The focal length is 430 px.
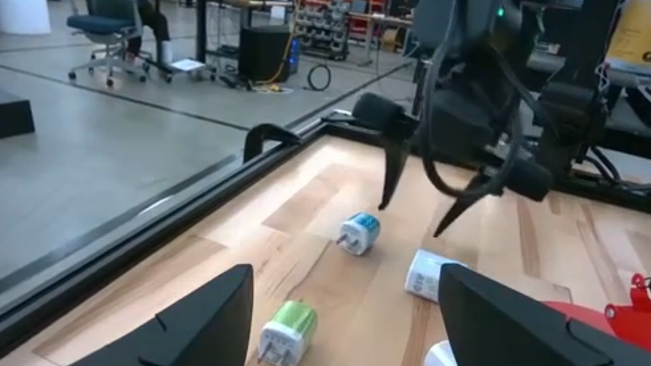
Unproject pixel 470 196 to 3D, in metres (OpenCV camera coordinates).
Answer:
(0.129, 0.013, 0.388)

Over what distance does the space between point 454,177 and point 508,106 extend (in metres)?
0.283

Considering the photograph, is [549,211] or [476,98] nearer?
[476,98]

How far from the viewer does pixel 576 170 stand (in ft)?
2.200

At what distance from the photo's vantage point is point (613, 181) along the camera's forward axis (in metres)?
0.634

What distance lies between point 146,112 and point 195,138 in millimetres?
652

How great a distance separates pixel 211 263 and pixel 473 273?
0.304 metres

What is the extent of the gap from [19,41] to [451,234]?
545.5 centimetres

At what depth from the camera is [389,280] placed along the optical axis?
38.1 centimetres

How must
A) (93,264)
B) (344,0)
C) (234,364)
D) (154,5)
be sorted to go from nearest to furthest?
1. (234,364)
2. (93,264)
3. (154,5)
4. (344,0)

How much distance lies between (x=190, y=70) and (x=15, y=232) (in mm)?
2754

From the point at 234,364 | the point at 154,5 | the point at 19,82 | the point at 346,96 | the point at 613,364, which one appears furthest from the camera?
the point at 346,96

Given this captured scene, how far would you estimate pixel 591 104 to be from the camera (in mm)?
598

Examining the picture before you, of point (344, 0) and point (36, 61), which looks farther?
point (344, 0)

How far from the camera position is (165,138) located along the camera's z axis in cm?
280.7

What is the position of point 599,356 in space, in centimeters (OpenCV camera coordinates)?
(4.0, 2.5, 6.2)

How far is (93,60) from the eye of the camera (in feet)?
13.073

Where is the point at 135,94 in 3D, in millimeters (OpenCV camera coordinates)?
(-1594, -738, 3582)

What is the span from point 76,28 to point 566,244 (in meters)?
4.015

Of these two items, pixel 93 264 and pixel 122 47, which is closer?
pixel 93 264

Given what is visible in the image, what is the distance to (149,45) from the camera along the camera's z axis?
4.107 meters

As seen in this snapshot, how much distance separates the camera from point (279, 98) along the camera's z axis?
13.229 feet

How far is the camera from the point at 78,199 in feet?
6.585
